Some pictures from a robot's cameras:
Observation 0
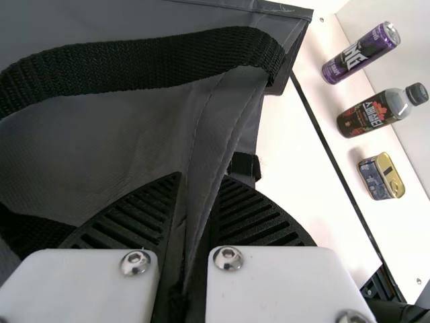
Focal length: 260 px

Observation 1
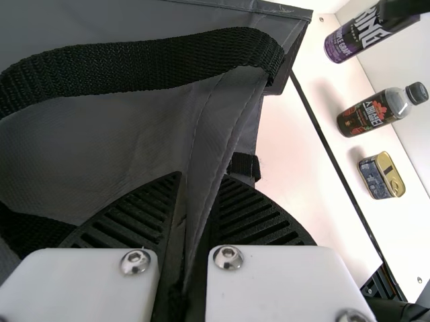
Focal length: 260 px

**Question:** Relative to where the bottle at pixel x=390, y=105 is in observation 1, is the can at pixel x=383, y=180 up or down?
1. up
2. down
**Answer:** 2. down

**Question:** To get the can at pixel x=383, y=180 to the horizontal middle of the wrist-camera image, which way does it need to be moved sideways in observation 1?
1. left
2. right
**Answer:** 1. left

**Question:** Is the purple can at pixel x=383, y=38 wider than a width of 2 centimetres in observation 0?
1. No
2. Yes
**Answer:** 2. Yes

